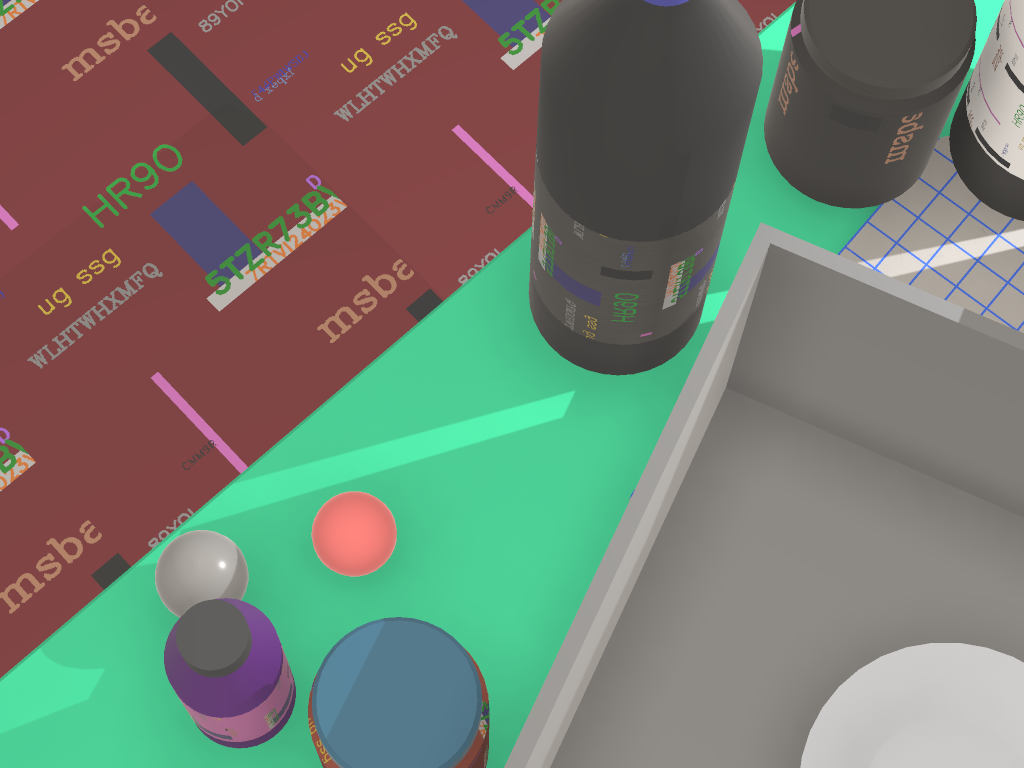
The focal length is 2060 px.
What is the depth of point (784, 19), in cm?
108.9
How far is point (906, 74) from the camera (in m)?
0.933
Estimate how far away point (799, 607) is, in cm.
97.1
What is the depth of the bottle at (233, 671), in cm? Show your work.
Physical span ≈ 4.8 cm
Endpoints: (177, 694), (283, 651)
Span in the image = √((283 - 177)² + (694 - 651)²) = 114 px
Distance from the camera = focal length × physical span / span in the image = 2060 × 4.8 / 114 = 86.7 cm
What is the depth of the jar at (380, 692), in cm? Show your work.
Physical span ≈ 7.3 cm
Endpoints: (310, 692), (487, 692)
Span in the image = 487 - 310 = 177 px
Distance from the camera = focal length × physical span / span in the image = 2060 × 7.3 / 177 = 85.0 cm
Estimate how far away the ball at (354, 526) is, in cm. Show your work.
Physical span ≈ 3.9 cm
Endpoints: (354, 491), (354, 575)
Span in the image = 575 - 491 = 84 px
Distance from the camera = focal length × physical span / span in the image = 2060 × 3.9 / 84 = 95.6 cm
